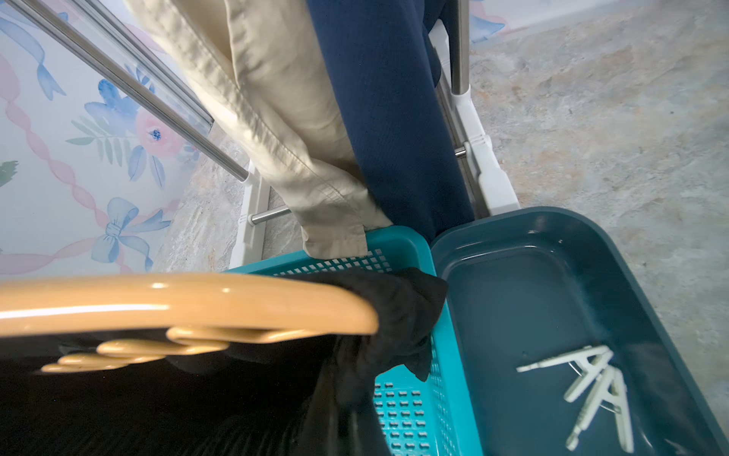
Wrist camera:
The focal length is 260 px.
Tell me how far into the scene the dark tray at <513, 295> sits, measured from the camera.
approximately 29.0 centimeters
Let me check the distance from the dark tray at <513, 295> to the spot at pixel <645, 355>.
approximately 10.2 centimeters
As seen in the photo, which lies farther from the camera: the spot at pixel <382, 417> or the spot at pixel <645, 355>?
the spot at pixel <382, 417>
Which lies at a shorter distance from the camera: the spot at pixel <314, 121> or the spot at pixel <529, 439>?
the spot at pixel <314, 121>
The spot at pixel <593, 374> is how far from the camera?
approximately 23.6 centimeters
